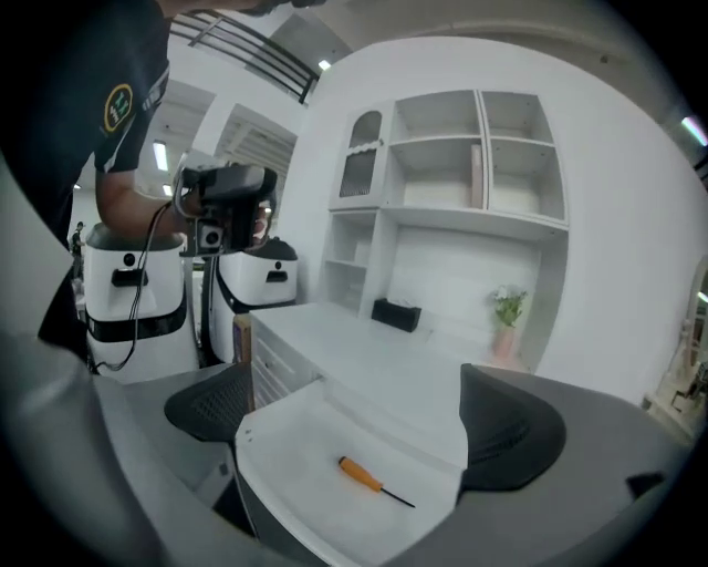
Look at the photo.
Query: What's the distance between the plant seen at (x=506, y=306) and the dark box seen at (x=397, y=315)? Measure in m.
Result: 0.441 m
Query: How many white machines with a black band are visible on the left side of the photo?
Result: Two white machines.
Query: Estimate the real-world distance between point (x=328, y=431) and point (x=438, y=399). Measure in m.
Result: 0.256 m
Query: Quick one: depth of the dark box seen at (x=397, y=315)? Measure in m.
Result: 0.700 m
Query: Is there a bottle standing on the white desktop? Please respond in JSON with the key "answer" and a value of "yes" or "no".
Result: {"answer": "no"}
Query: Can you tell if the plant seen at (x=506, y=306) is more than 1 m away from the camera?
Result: no
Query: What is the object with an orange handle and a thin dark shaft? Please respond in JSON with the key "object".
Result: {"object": "screwdriver"}
